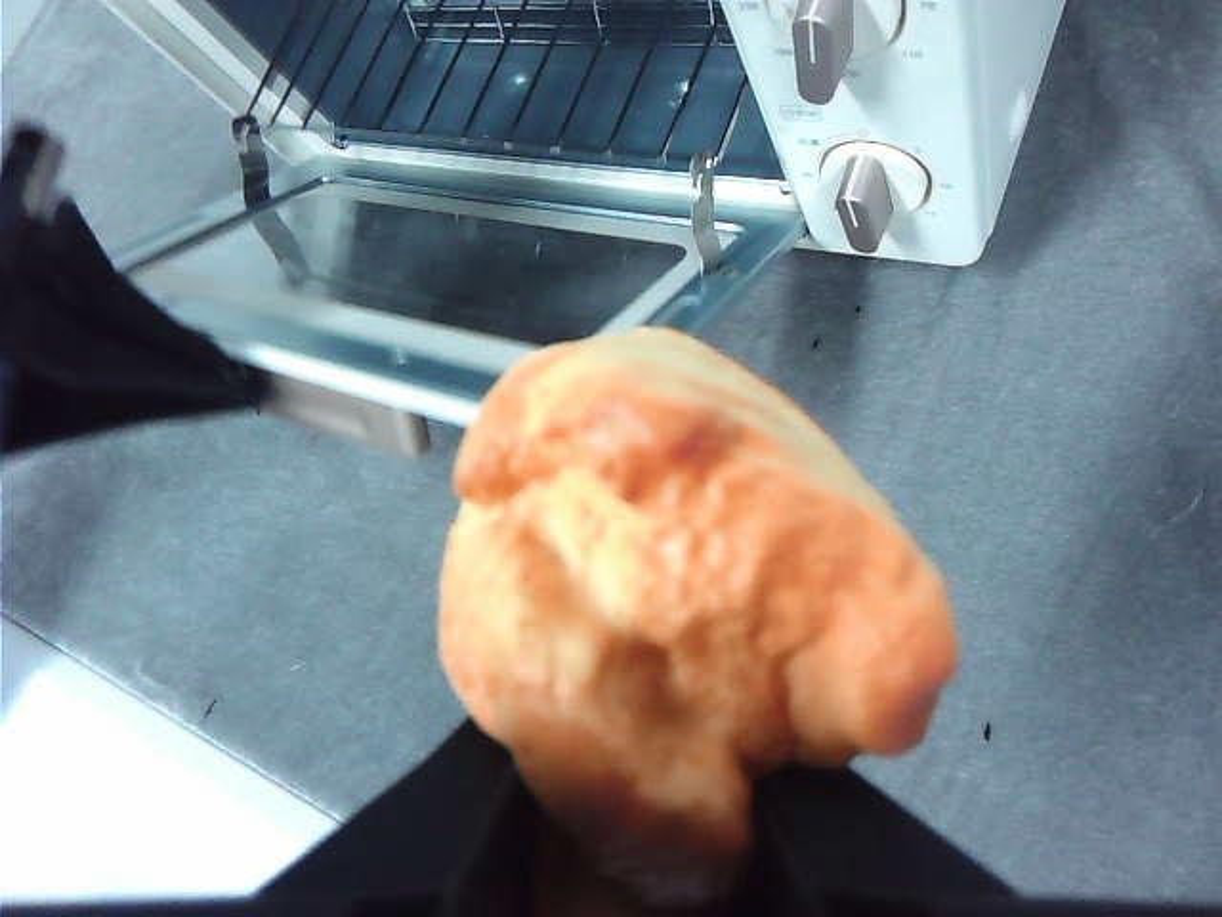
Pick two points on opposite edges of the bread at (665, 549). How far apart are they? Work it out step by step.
Physical size ≈ 4.8 cm
Edge pixels: (588, 338), (753, 788)
Apparent size = sqrt((753 - 588)^2 + (788 - 338)^2) = 479 px
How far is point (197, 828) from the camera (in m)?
0.402
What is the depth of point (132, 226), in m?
0.591
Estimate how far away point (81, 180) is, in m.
0.638
